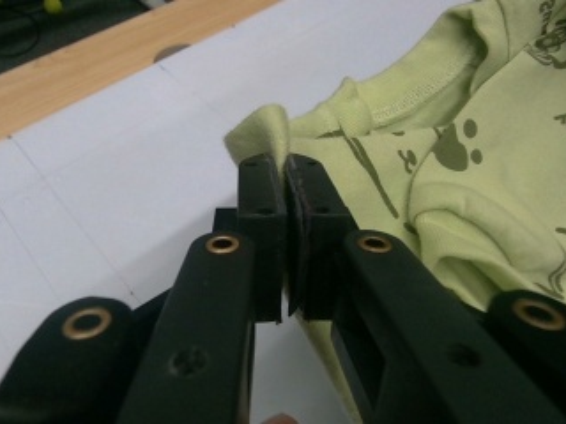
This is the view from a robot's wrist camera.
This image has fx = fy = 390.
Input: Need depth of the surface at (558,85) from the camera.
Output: Approx. 17.7 centimetres
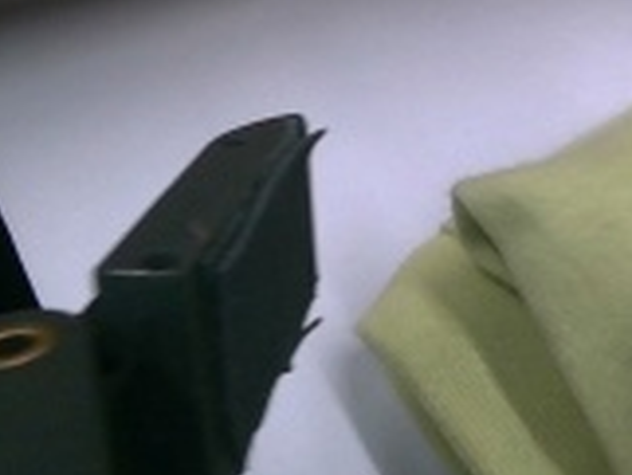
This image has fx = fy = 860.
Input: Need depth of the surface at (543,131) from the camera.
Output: Approx. 15.7 centimetres
